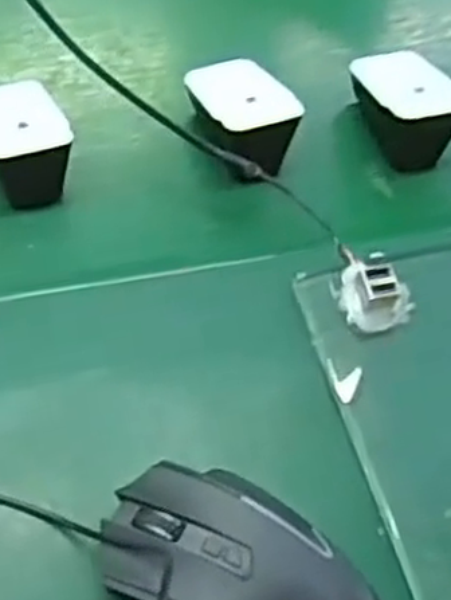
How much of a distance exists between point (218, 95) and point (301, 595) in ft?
0.862

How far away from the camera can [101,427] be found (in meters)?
0.424

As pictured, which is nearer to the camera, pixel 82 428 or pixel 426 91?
pixel 82 428

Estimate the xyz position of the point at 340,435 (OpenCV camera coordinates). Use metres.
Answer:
(0.052, 0.063, 0.444)

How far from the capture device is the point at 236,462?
1.410 feet

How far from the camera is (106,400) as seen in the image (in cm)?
43.3

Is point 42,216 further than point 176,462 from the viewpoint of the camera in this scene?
Yes

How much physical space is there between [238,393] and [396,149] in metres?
0.179

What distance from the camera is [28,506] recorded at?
39.9 centimetres

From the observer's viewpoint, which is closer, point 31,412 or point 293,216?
point 31,412

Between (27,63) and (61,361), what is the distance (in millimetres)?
201

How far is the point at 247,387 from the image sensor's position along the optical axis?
1.473ft

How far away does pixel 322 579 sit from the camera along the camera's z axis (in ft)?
1.227

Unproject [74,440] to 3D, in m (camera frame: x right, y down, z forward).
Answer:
(-0.068, 0.063, 0.419)

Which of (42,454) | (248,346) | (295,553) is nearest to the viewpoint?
(295,553)

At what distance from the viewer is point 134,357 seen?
44.7cm

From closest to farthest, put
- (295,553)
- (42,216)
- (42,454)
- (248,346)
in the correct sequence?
(295,553)
(42,454)
(248,346)
(42,216)

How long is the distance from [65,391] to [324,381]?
122 millimetres

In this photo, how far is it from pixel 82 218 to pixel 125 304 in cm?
7.2

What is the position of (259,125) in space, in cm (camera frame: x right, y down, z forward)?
(1.7, -8.9, 48.9)

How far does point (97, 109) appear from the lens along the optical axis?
53.7cm

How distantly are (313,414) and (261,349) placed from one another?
0.039m

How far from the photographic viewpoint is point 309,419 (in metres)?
0.447
